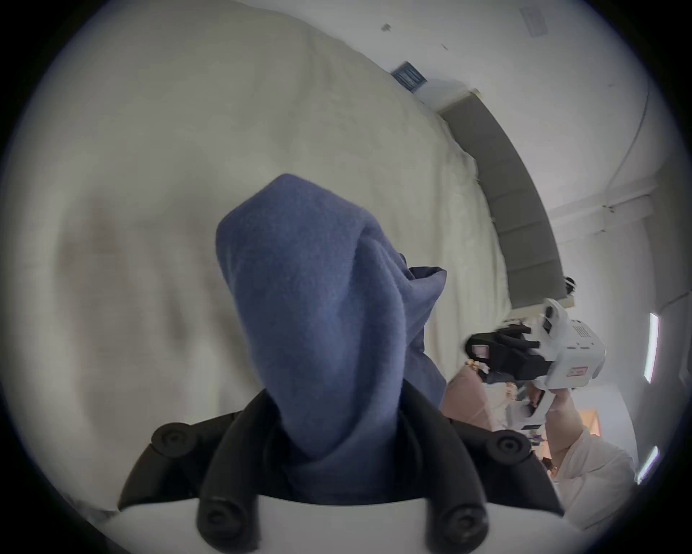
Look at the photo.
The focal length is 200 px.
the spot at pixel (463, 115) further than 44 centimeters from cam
Yes.
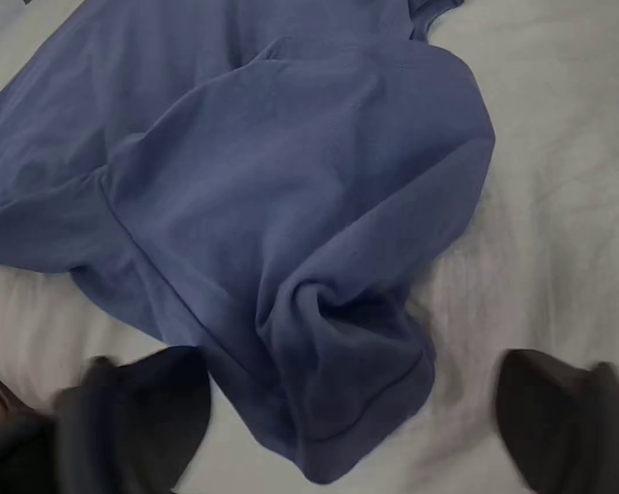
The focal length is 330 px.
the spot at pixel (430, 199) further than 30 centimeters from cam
No.
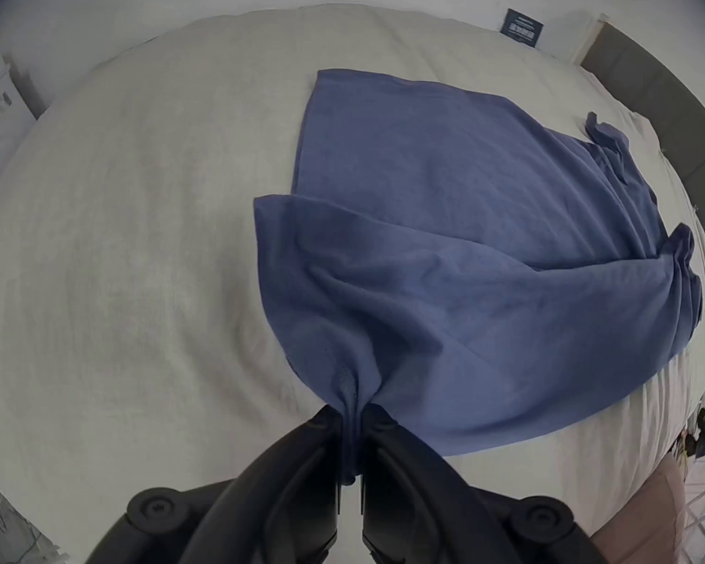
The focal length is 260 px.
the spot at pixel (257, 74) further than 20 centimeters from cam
Yes.
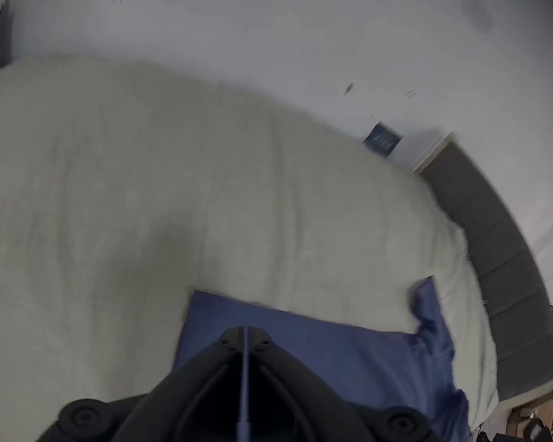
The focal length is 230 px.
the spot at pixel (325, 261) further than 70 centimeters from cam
No.
